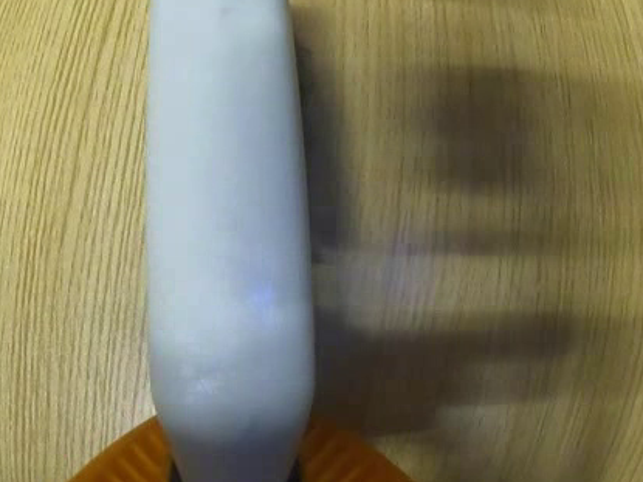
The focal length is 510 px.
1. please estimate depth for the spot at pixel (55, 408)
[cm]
Somewhere near 15.7 centimeters.
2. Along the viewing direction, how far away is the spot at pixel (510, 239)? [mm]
The camera is 154 millimeters from the spot at pixel (510, 239).
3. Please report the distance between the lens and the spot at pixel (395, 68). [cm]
Approximately 15.9 centimeters.
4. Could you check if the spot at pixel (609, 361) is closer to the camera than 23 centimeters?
yes
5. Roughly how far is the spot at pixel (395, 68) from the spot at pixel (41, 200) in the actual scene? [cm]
approx 14.0 centimeters
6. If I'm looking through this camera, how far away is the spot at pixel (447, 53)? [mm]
Roughly 159 millimeters from the viewpoint.
